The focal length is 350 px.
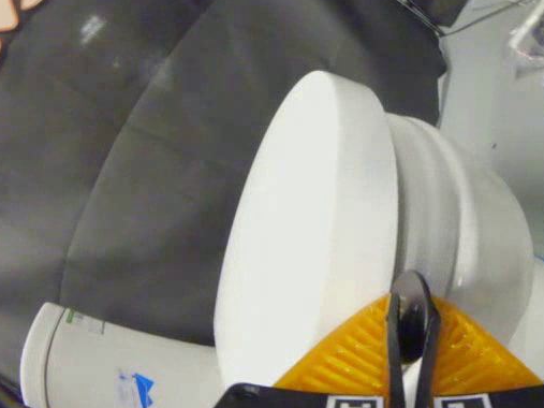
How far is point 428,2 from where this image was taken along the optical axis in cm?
85.5

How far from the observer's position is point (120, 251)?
633 mm

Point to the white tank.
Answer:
(116, 398)

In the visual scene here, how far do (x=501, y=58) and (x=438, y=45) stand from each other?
30.8 cm

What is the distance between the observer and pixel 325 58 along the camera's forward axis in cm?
76.1

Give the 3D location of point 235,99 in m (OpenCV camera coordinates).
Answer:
(-0.089, -0.243, 0.716)

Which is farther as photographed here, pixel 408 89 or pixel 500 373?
pixel 408 89

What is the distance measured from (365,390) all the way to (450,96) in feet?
2.89

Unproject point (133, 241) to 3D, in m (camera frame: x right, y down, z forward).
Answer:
(-0.276, 0.085, 0.643)

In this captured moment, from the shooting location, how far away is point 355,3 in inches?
30.52

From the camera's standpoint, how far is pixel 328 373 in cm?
9.5

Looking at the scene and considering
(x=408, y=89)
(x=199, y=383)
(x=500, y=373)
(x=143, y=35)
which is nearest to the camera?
(x=500, y=373)

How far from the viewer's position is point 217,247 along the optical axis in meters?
0.70

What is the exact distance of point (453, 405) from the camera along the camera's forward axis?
62 mm

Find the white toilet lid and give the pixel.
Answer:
[309,227]

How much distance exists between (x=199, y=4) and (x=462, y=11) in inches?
31.76

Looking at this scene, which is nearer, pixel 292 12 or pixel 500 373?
pixel 500 373

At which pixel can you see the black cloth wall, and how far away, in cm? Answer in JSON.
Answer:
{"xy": [148, 119], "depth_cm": 65.7}

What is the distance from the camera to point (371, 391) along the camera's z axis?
83 mm

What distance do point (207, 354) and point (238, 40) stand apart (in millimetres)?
709
